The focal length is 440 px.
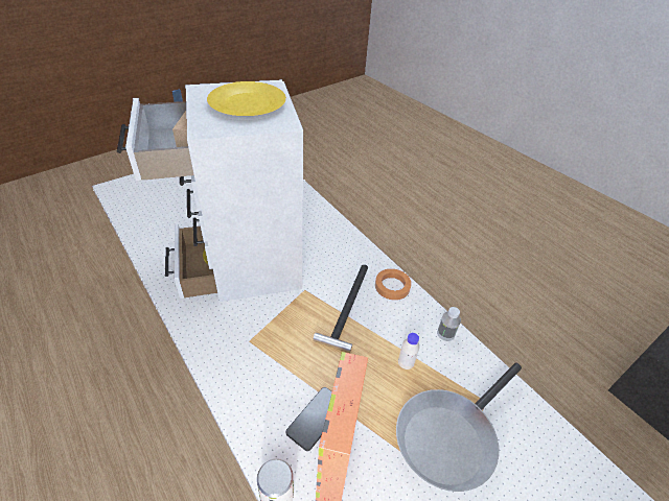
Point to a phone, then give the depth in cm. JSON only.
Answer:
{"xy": [310, 421], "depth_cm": 108.7}

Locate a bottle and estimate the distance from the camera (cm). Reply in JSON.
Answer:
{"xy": [409, 351], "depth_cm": 115.8}

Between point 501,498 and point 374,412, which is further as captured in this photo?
point 374,412

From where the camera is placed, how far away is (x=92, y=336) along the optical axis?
1.978 metres

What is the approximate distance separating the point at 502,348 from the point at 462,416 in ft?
3.384

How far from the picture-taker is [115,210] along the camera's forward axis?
1.640 meters

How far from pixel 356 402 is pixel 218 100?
782 millimetres

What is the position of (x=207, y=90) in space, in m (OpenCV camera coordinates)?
(-0.332, -0.419, 1.156)

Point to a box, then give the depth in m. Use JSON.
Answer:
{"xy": [340, 427], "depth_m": 0.759}

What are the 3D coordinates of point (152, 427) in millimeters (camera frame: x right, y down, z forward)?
(-700, 680, 1698)

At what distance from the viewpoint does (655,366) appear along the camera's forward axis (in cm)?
169.0

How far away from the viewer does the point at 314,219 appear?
165.9 cm

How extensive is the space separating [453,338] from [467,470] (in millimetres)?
369

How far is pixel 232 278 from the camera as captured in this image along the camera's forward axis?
1.298 m

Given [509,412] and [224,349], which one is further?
[224,349]

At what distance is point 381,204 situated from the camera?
9.150ft

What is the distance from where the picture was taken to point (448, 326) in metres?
1.245

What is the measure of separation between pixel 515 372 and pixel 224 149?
915mm

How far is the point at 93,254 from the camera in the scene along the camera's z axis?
7.698 ft

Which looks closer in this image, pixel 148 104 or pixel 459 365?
pixel 148 104
